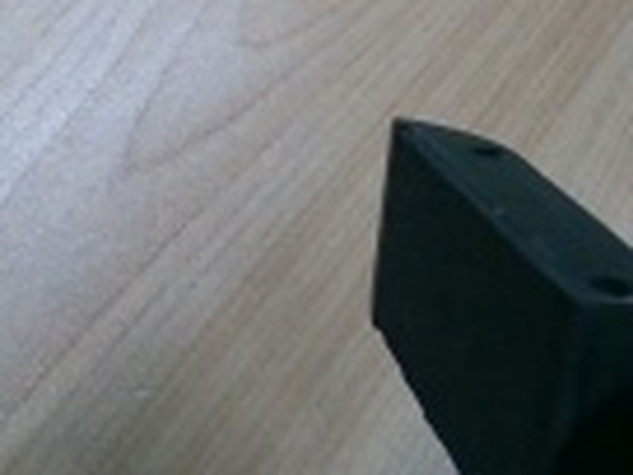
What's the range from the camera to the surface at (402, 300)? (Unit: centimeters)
10.1 centimeters

